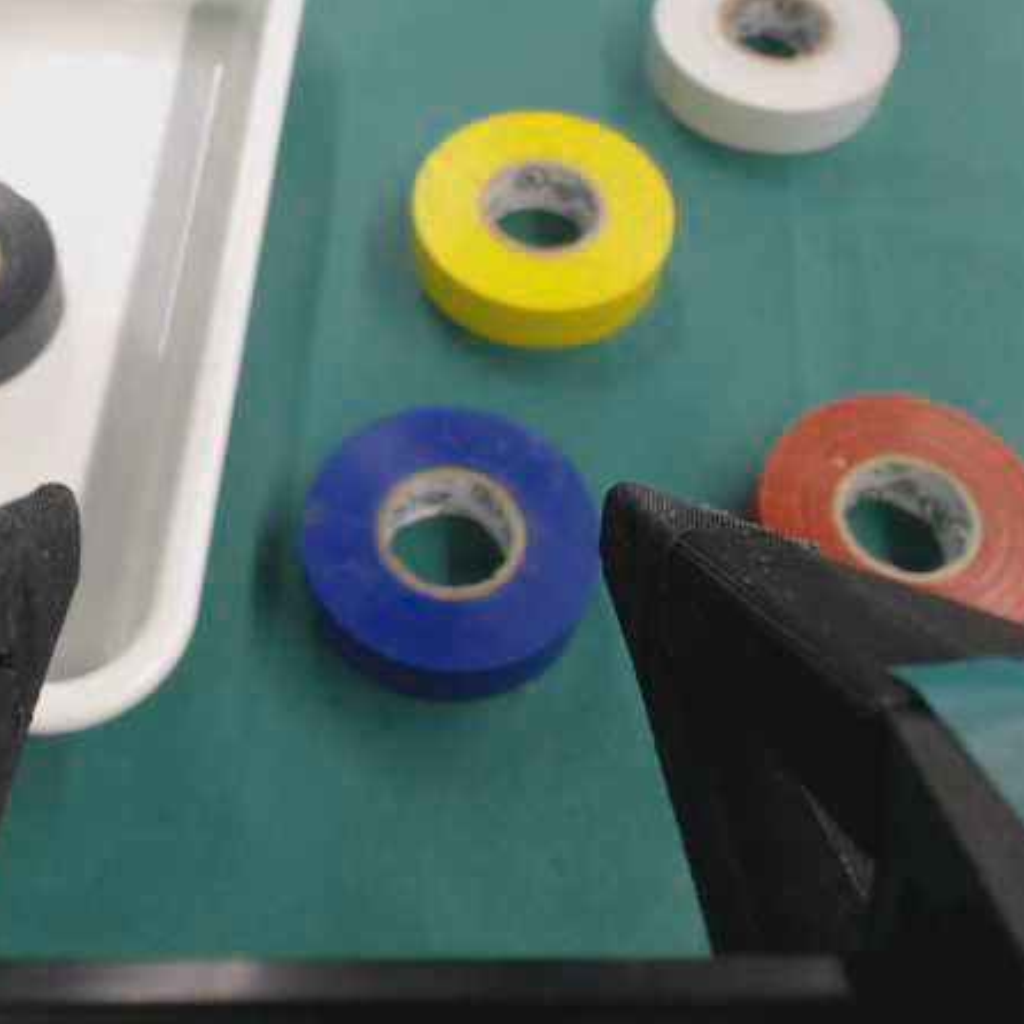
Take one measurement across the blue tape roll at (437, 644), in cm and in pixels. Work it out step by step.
Real size ~ 7.5 cm
Opposite edges: (451, 409), (451, 696)
Apparent size = 696 - 409 = 287 px
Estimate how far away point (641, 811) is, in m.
0.343
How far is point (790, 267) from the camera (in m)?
0.429
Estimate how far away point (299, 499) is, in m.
0.386
